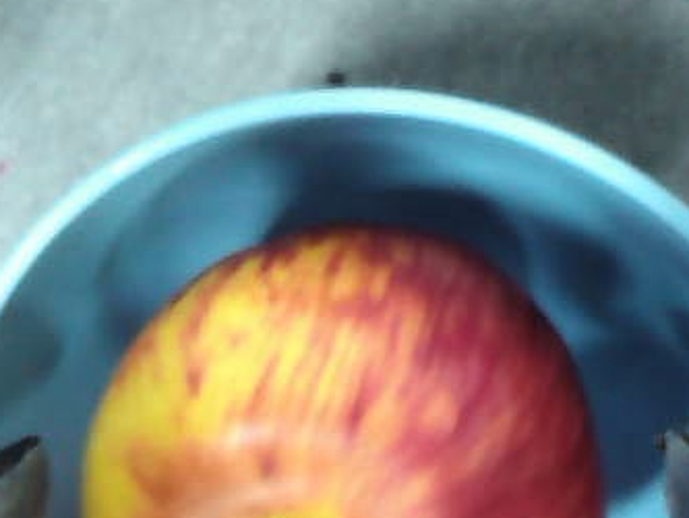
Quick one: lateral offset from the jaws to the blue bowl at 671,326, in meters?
0.04 meters right.

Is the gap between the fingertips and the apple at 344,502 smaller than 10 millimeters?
No.

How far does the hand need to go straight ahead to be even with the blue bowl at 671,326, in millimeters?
10 millimeters.

